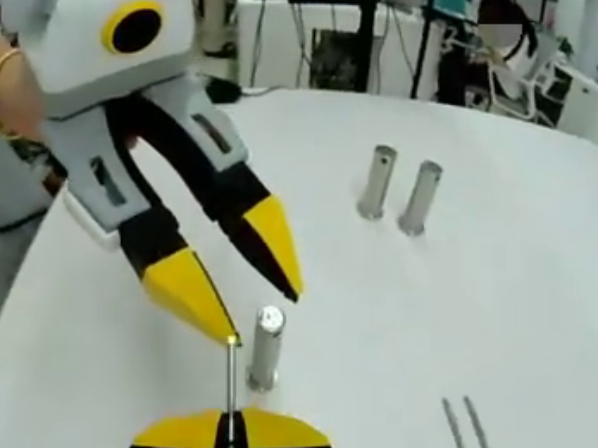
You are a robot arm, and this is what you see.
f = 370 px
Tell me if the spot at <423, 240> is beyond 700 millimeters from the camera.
no
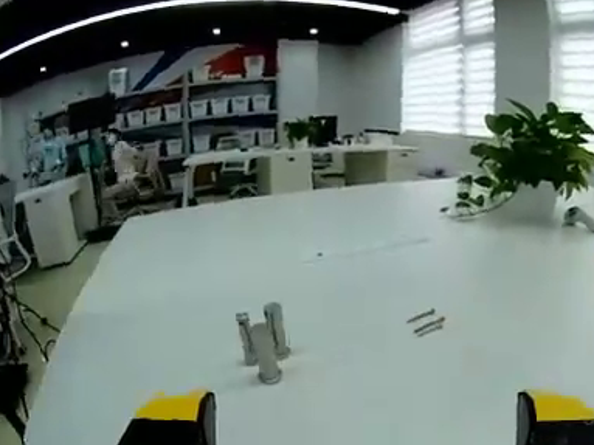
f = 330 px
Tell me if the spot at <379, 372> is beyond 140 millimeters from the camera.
yes
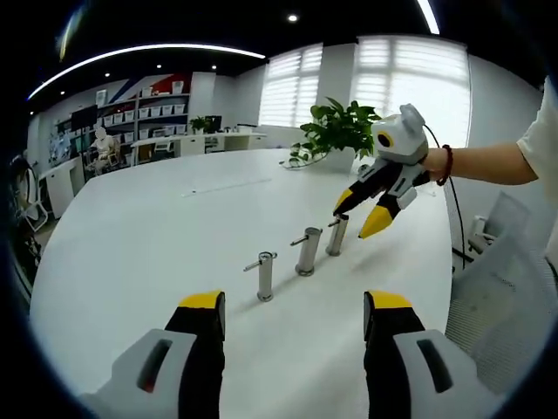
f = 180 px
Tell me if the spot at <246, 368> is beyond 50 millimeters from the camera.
yes
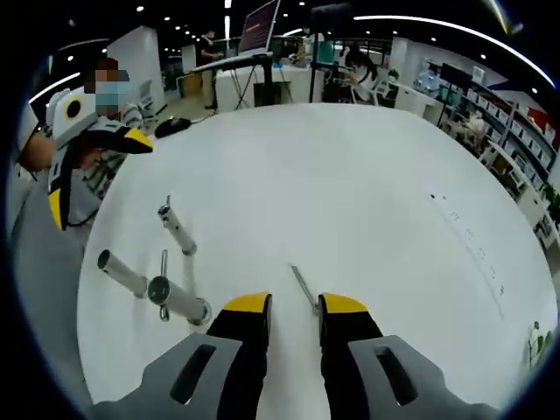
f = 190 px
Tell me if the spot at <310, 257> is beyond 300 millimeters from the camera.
no
